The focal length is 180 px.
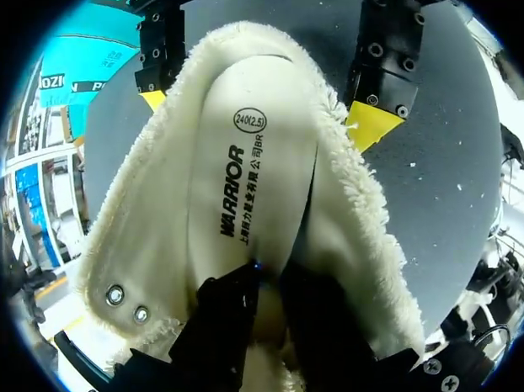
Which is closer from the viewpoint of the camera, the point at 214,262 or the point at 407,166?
the point at 407,166

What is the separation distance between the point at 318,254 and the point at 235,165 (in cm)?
6.0

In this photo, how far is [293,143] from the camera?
0.247 ft

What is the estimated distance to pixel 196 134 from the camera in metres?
0.085

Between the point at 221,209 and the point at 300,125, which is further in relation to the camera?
the point at 221,209

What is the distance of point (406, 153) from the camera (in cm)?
7.2

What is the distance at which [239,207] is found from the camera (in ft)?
0.295

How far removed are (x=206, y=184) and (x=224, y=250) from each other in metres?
0.038

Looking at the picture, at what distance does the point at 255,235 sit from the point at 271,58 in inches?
3.56

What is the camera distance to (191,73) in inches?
2.54

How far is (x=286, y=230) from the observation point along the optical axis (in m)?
0.088

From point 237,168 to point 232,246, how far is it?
0.141ft

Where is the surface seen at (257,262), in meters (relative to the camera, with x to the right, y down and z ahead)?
(-0.003, 0.038, 0.096)

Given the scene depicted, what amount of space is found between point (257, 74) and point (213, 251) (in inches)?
3.81

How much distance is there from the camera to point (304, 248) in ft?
0.291

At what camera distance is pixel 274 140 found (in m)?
0.077

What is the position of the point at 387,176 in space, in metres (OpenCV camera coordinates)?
(0.068, -0.011, 0.079)

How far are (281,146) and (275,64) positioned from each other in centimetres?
4.1

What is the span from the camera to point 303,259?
90mm

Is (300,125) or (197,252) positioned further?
(197,252)

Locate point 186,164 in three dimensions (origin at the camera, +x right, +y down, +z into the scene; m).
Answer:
(-0.039, -0.017, 0.086)
